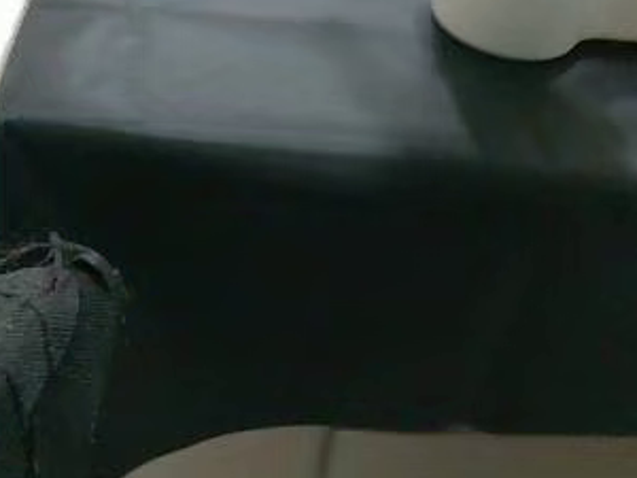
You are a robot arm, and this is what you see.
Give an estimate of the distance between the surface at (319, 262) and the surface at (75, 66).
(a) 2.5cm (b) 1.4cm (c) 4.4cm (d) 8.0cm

(d) 8.0cm

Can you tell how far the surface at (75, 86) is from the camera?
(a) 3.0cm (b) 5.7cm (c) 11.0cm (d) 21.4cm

(d) 21.4cm

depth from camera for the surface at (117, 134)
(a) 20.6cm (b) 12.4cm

(a) 20.6cm

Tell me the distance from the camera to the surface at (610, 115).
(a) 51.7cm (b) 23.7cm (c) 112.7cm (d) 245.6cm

(b) 23.7cm

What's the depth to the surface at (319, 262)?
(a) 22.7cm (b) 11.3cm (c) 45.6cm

(a) 22.7cm

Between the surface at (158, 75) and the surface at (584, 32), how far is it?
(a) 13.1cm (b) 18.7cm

(a) 13.1cm

